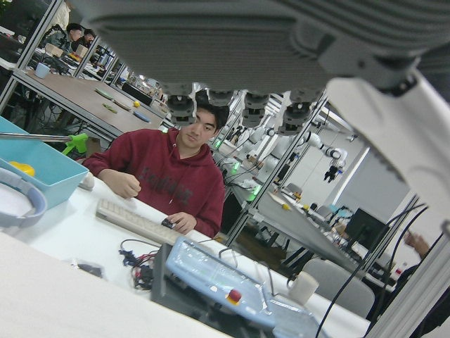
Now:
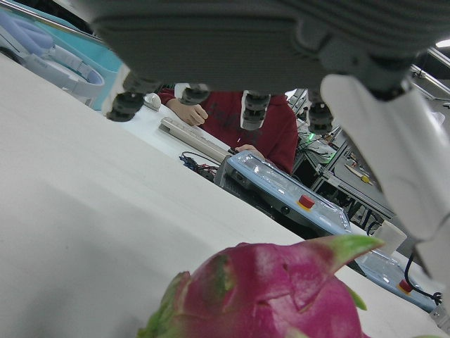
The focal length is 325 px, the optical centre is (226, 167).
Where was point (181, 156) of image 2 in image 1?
[121, 250]
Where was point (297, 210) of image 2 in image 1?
[227, 306]
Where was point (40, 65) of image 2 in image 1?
out of view
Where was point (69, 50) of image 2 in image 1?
[7, 168]
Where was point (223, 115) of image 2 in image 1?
[155, 179]
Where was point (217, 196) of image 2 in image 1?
[162, 322]
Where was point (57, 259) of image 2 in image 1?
out of view
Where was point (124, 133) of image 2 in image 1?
[76, 274]
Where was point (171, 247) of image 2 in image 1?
out of view
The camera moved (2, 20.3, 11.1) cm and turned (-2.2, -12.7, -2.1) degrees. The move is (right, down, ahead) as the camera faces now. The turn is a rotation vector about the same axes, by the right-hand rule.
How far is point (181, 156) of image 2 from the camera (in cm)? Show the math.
Same point in image 1: (121, 250)
Lens distortion: small
Corrected for the turn = (121, 250) rotated by (2.2, 12.7, 2.1) degrees = (194, 231)
Shift in y = 231 − 156 = 75 px
Pixels from centre = 231 − 167 = 64 px
Depth = (focal length × move down − pixels from centre × move ahead) ÷ shift = (325 × 20.3 − 64 × 11.1) ÷ 75 = (6597.5 − 710.4) ÷ 75 = 5887.1 ÷ 75 = 78.5 cm
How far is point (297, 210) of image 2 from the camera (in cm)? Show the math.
Same point in image 1: (227, 306)
Lens distortion: small
Corrected for the turn = (227, 306) rotated by (2.2, 12.7, 2.1) degrees = (295, 296)
Shift in y = 296 − 210 = 86 px
Pixels from centre = 296 − 167 = 129 px
Depth = (focal length × move down − pixels from centre × move ahead) ÷ shift = (325 × 20.3 − 129 × 11.1) ÷ 86 = (6597.5 − 1431.9) ÷ 86 = 5165.6 ÷ 86 = 60.1 cm
